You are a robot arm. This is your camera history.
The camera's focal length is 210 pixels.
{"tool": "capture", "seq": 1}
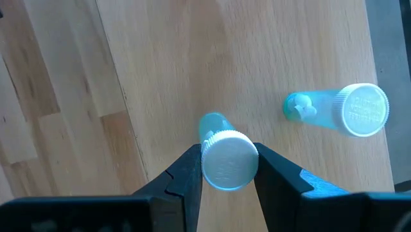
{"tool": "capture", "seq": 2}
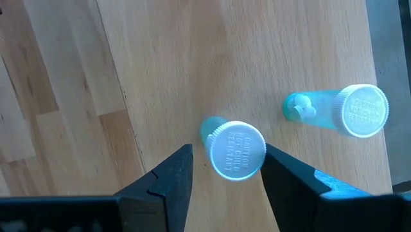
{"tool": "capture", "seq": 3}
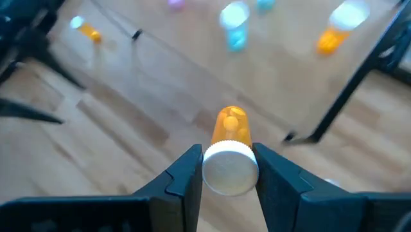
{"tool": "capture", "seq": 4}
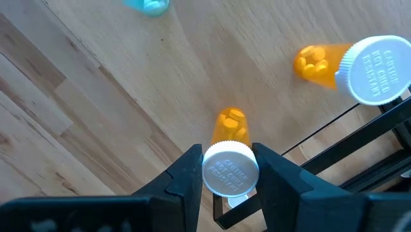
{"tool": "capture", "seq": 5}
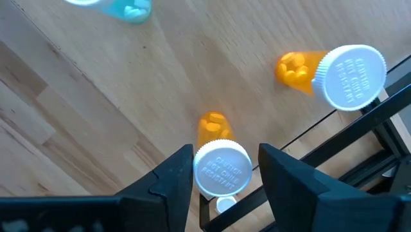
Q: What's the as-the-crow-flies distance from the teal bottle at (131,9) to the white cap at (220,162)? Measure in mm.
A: 98 mm
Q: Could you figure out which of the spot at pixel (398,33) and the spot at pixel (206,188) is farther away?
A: the spot at pixel (398,33)
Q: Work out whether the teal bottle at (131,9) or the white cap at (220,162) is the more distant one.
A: the teal bottle
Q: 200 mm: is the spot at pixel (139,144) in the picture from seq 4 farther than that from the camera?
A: yes
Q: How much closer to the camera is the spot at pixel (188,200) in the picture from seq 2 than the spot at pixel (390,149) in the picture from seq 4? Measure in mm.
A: 230 mm
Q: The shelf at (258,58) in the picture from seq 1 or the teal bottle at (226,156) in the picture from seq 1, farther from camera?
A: the shelf
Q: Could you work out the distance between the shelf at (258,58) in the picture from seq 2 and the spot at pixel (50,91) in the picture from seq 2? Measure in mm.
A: 265 mm
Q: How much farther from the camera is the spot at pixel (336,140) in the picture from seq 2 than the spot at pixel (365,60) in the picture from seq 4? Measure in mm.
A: 92 mm
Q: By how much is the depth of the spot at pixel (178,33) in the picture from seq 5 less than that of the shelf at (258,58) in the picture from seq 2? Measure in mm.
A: 20 mm
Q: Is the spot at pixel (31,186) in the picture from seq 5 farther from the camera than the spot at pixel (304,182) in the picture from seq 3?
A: yes
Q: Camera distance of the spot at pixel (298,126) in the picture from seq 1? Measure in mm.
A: 164 mm
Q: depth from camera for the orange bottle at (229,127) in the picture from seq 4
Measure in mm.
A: 129 mm
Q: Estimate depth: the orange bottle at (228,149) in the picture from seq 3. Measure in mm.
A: 87 mm
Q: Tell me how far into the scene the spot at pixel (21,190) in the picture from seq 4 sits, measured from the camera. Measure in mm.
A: 345 mm
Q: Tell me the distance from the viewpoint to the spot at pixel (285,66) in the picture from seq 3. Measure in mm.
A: 261 mm
